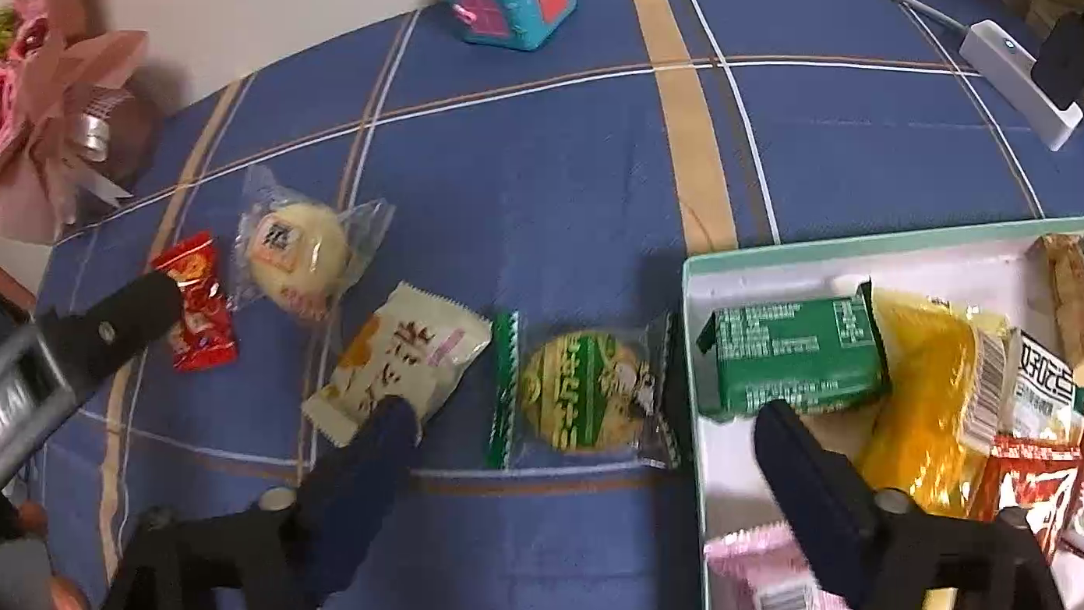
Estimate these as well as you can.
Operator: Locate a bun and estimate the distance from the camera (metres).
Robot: (304, 253), 0.216 m
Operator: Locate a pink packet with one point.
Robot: (767, 599)
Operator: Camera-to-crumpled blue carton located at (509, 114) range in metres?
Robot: No crumpled blue carton visible
